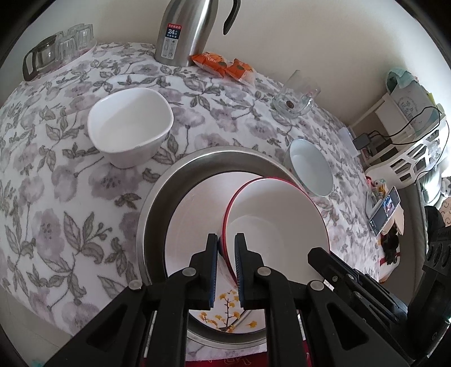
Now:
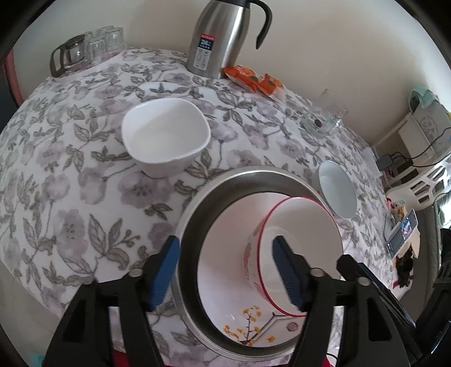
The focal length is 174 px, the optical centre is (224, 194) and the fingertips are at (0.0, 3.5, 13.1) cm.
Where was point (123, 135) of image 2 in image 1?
[89, 129]
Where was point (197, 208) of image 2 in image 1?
[159, 193]
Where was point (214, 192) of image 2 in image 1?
[177, 176]
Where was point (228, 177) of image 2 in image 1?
[191, 159]
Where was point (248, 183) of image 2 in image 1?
[212, 164]
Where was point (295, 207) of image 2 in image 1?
[266, 188]
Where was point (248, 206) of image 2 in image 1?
[215, 187]
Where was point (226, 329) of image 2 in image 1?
[203, 316]
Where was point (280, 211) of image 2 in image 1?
[249, 192]
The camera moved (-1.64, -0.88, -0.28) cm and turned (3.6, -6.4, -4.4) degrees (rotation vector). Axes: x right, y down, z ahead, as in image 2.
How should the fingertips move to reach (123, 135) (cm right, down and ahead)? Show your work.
Same point in image 1: (89, 129)
Lens distortion: too large to triangulate
Depth: about 17.1 cm
Right of the camera: about -11.9 cm
Down from the camera: about -6.9 cm
Offset = (right, down, depth) - fingertips = (-11.9, -6.9, 17.1) - (0.0, 3.5, 13.1) = (-11.9, -10.4, 4.0) cm
Would closing now pinch that exact spot? no
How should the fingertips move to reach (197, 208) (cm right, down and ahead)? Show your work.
Same point in image 1: (159, 193)
Lens distortion: too large to triangulate
Depth: about 16.1 cm
Right of the camera = (x - centre x) * depth / focal length = (197 - 224) * 16.1 / 174 = -2.5 cm
Down from the camera = (y - centre y) * depth / focal length = (208 - 194) * 16.1 / 174 = 1.3 cm
Offset = (right, down, depth) - fingertips = (-2.5, 1.3, 16.1) - (0.0, 3.5, 13.1) = (-2.5, -2.2, 3.0) cm
Would closing now pinch that exact spot? no
